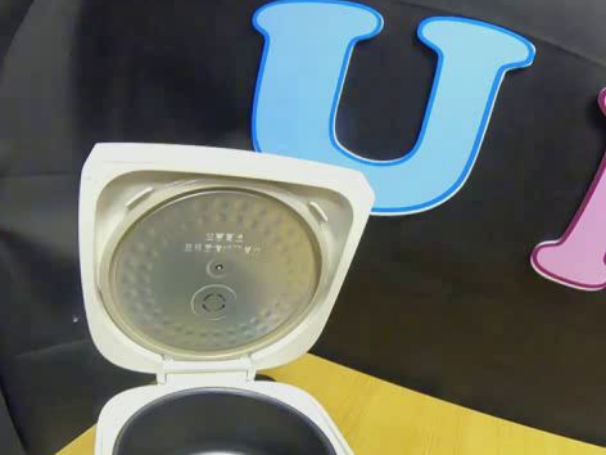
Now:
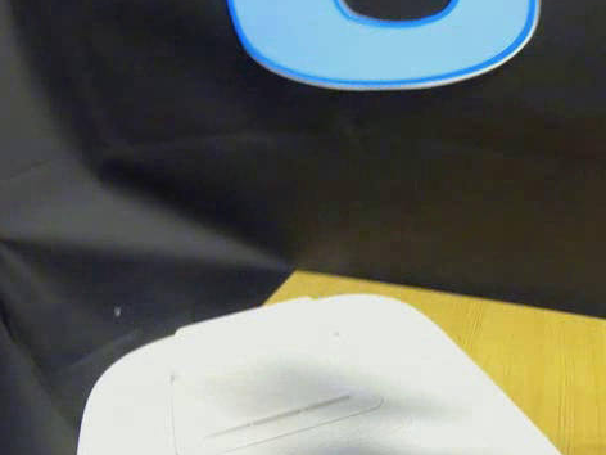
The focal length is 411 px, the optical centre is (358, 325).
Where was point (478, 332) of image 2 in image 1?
[367, 403]
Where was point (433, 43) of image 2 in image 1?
[385, 182]
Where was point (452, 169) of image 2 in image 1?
[373, 275]
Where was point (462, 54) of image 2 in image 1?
[402, 196]
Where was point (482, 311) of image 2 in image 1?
[375, 388]
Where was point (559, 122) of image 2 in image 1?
[461, 257]
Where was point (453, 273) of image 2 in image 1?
[356, 351]
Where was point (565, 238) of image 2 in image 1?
[448, 341]
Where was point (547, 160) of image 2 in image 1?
[445, 282]
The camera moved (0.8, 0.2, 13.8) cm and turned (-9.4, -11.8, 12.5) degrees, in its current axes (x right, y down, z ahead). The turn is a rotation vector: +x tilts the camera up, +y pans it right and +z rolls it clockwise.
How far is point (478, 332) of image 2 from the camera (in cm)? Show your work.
Same point in image 1: (367, 403)
Lens distortion: too large to triangulate
Depth by eye: about 53.8 cm
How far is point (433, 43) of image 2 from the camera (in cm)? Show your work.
Same point in image 1: (385, 182)
Lens distortion: too large to triangulate
Depth by eye: about 27.8 cm
